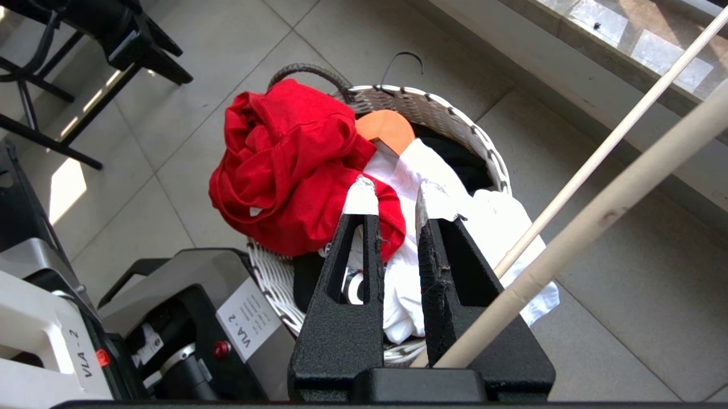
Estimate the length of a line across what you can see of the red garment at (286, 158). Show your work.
Actual size ≈ 20.8 cm
Opposite edges: (248, 235), (319, 92)
Size in pixels = √((319 - 248)² + (235 - 92)²) = 160 px
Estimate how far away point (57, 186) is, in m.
1.309
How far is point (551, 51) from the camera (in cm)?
56.5
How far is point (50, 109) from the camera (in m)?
1.386
